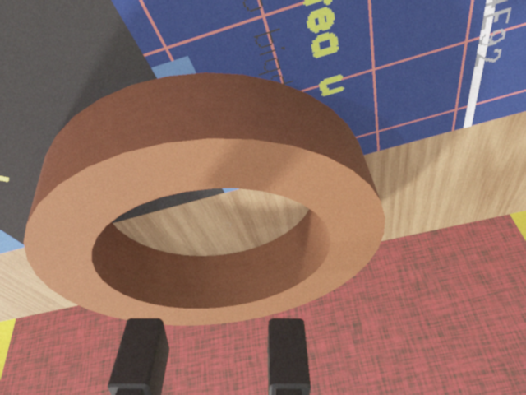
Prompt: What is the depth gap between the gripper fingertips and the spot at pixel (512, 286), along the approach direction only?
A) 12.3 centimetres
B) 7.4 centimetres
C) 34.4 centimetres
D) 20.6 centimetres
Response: D

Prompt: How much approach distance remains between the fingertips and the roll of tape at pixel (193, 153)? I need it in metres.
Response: 0.013 metres.

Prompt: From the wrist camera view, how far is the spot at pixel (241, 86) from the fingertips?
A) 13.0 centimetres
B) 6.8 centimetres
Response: B

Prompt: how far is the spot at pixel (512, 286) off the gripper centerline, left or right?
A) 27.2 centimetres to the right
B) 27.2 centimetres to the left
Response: A

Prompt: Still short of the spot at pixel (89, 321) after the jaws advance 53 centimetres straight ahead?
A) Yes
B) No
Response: B

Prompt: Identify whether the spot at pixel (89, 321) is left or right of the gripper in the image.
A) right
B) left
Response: B

